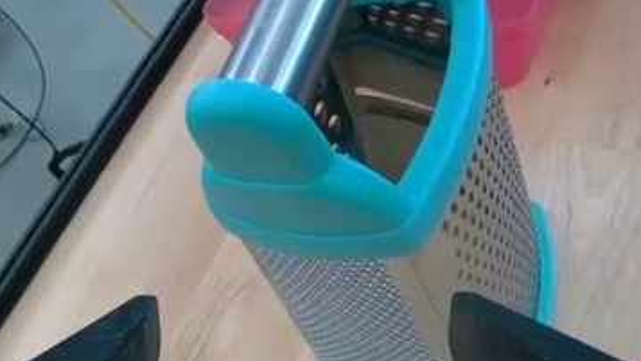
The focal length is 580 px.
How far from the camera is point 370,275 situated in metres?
0.19

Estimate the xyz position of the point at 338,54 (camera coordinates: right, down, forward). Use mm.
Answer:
(6, -49, 233)

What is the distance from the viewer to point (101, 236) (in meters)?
0.46

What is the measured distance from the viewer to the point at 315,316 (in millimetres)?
235

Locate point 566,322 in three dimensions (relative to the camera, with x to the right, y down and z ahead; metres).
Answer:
(0.129, 0.076, 0.322)

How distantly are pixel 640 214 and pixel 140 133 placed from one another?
387 millimetres

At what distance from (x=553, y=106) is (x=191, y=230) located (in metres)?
0.27

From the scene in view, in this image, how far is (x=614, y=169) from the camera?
1.190 ft

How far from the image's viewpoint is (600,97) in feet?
1.29

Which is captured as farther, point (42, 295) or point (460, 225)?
point (42, 295)

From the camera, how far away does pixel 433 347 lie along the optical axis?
0.743 ft

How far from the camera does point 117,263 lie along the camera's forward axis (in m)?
0.44

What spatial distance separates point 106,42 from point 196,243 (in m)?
1.99

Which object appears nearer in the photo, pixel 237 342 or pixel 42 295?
pixel 237 342

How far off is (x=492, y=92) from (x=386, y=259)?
0.264ft

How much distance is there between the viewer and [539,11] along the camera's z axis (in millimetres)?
383

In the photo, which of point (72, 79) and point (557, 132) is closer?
point (557, 132)
